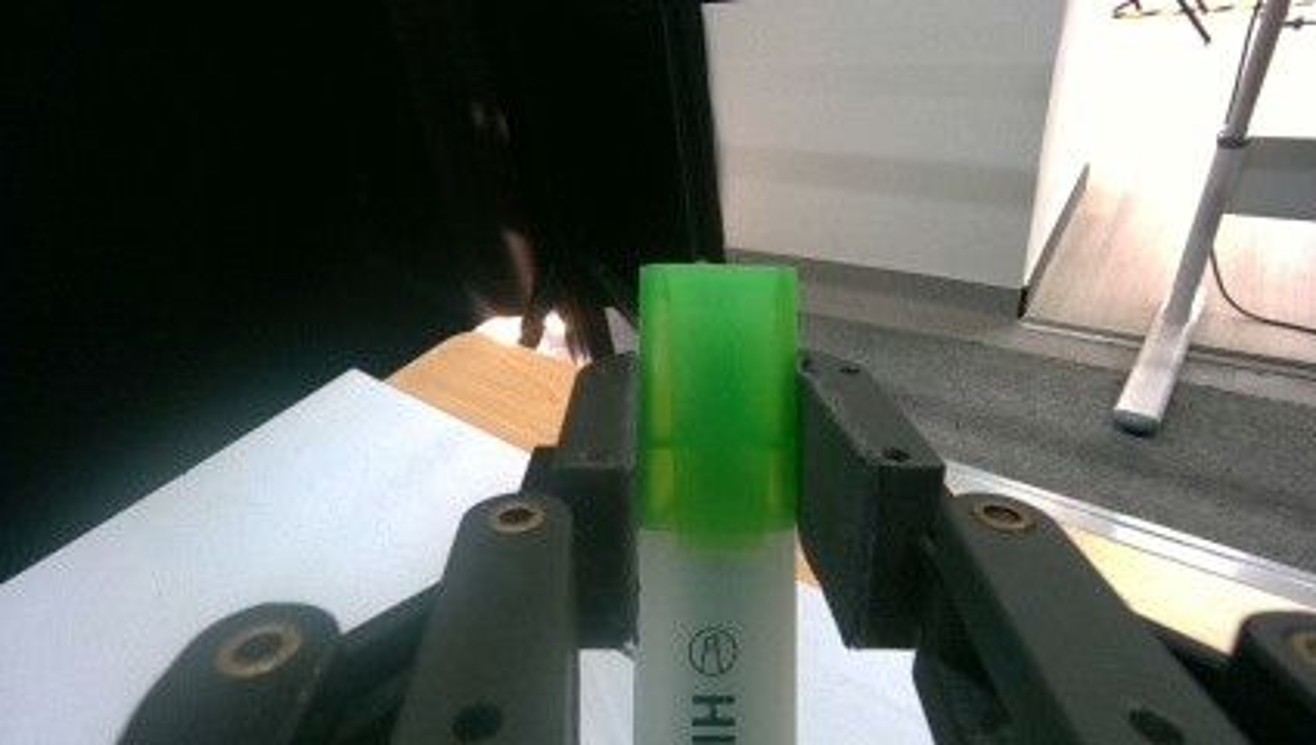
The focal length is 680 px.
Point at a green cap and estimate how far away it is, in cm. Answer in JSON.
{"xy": [718, 321], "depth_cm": 9.5}
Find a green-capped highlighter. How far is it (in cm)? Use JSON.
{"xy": [718, 417], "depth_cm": 9.4}
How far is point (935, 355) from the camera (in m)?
1.452
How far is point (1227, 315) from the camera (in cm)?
135.9
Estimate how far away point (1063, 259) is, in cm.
164.0
